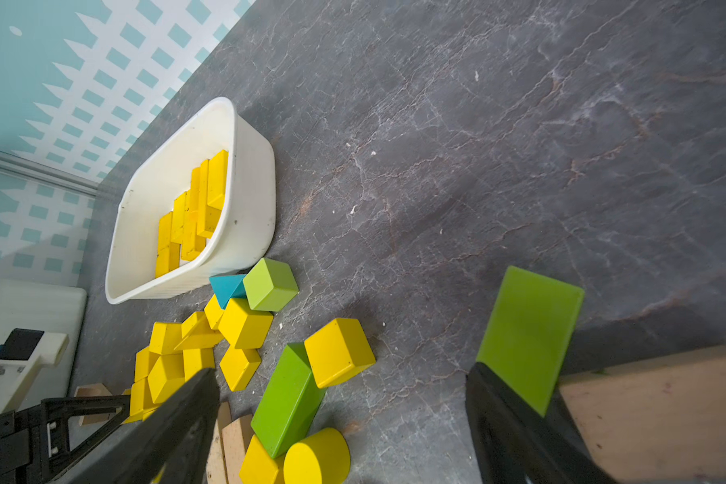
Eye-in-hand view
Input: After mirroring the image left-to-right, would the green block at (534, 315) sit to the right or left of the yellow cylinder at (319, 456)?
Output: left
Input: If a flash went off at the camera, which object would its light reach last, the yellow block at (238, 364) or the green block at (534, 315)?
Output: the yellow block
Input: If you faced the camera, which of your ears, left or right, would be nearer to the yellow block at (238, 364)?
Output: right
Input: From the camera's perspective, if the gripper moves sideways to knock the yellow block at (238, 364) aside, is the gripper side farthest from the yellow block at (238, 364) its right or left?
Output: right
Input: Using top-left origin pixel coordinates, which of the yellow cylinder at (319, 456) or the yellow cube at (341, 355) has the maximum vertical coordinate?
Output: the yellow cylinder
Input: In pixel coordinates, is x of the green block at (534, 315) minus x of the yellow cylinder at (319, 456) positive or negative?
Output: positive
